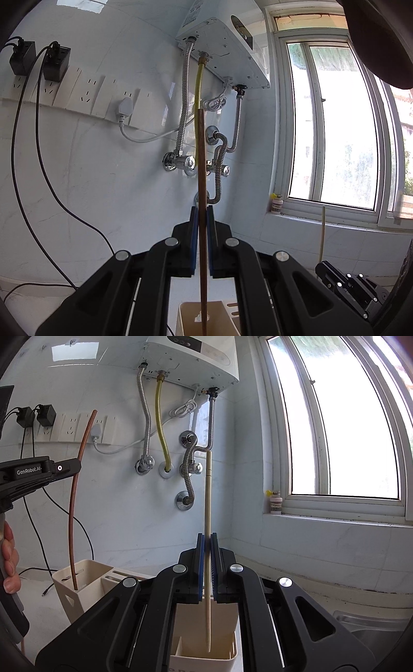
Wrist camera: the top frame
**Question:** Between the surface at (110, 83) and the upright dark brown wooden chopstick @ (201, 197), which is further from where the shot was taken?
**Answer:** the surface at (110, 83)

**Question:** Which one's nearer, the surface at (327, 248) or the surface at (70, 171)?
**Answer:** the surface at (70, 171)

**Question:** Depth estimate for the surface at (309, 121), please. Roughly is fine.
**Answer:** 579mm

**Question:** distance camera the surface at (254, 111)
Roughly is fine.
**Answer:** 651mm

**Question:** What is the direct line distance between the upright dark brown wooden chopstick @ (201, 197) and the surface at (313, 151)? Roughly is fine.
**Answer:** 662mm

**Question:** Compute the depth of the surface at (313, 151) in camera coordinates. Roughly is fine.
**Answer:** 567mm

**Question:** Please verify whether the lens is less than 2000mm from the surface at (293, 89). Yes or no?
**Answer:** yes

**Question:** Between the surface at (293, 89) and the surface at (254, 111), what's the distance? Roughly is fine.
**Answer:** 256mm

